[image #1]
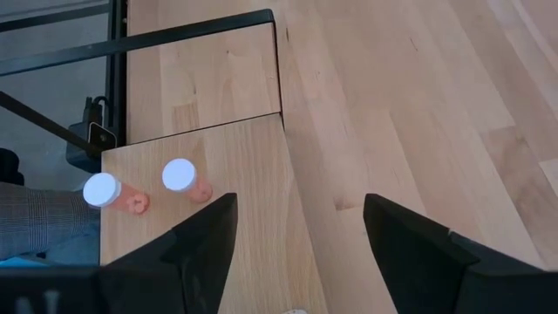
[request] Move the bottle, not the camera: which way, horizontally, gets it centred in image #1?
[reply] right
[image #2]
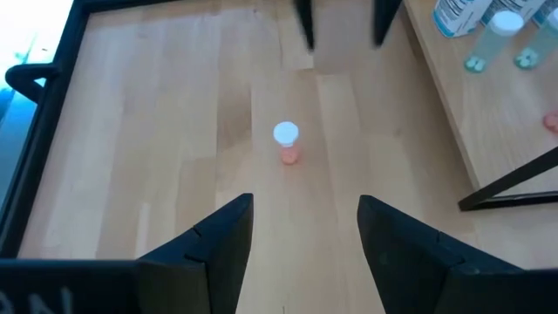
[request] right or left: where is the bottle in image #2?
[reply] right
